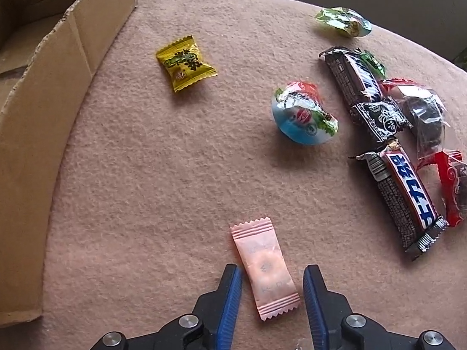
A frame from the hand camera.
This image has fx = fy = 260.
In the camera's frame, moving the yellow candy packet at (180, 56) to where the green-wrapped snack at (346, 20) is takes 12 cm right, 7 cm up and 4 cm forward.
The pale pink candy sachet at (276, 295), compared to the yellow candy packet at (180, 56), appears on the right side in the image.
For the yellow candy packet at (180, 56) versus the pale pink candy sachet at (276, 295) in the camera frame, the vertical direction is up.
